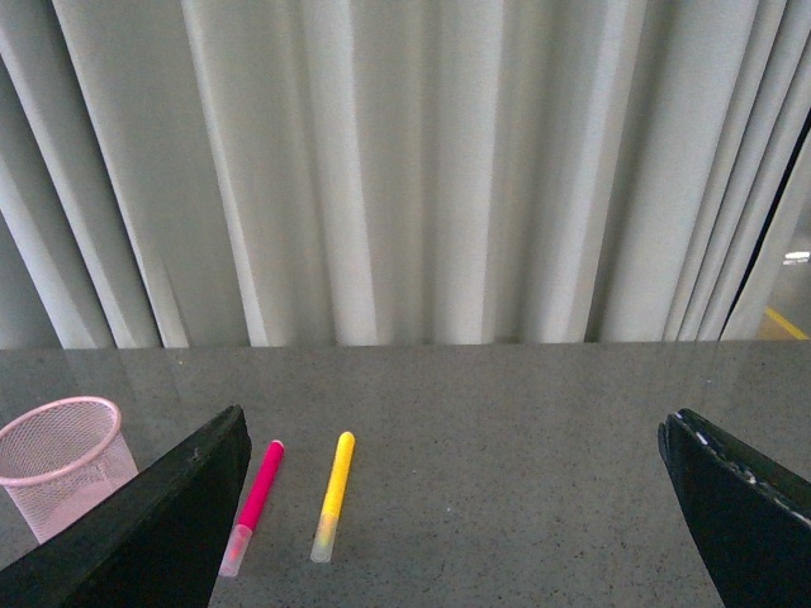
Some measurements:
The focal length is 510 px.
If you want to line up with the pink pen located at (243, 531), is it a left or a right move? left
In the picture from the camera on the wrist, what's the up/down difference between the pink pen located at (243, 531) and the gripper's direction line? Measure in centimetres. Use signs: + is down. 28.5
